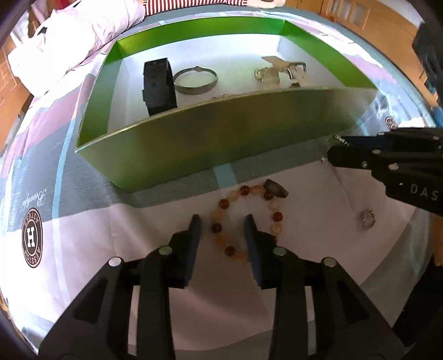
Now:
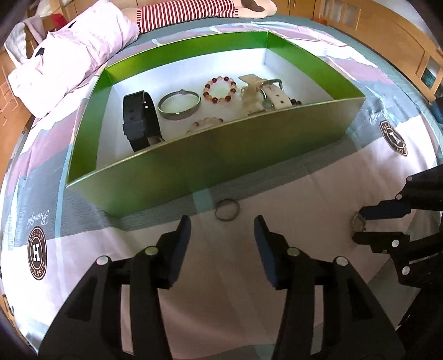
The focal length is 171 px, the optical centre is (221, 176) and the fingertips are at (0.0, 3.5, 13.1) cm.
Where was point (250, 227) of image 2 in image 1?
[272, 207]
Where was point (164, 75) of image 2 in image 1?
[175, 52]
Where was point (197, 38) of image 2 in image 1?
[208, 19]
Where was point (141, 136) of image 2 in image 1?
[162, 104]
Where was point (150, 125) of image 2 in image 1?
[171, 94]
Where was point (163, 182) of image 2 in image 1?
[181, 154]
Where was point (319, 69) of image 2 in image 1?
[333, 58]
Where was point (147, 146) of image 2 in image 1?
[167, 110]
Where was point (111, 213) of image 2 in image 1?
[121, 187]
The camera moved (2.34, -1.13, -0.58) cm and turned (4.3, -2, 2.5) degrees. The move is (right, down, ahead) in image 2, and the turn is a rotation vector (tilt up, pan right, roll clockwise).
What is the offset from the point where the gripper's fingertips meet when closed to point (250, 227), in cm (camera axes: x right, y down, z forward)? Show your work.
Match in image 1: (272, 207)
Lens distortion: small
Corrected for the turn = (272, 207) rotated by (-4.3, 2, -2.5) degrees = (281, 218)
Parallax in x = 281 - 250 = 31 px
Pixels from centre = 281 - 221 = 60 px
Depth = (focal length × move right - pixels from centre × move ahead) / parallax = (171 × 2.34 - 60 × (-0.58)) / 31 = (400.14 - (-34.8)) / 31 = 434.94 / 31 = 14.0 cm
Right of the camera ≈ 2.5 cm
Down from the camera ≈ 4.4 cm
Offset = (right, down, depth) - fingertips = (2.5, 4.4, 14.0) - (0.0, 3.5, 13.1) = (2.5, 0.9, 0.9) cm
If I closed now, would that point be between the fingertips? maybe
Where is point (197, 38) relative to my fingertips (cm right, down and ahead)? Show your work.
Match in image 1: (208, 19)
Lens distortion: too large to triangulate
Estimated depth ≈ 18.7 cm
Right of the camera ≈ -3.5 cm
Down from the camera ≈ -20.0 cm
Offset = (right, down, depth) - fingertips = (-3.5, -20.0, 18.7) - (0.0, 3.5, 13.1) = (-3.5, -23.5, 5.6) cm
If I closed now, would that point be between the fingertips? no
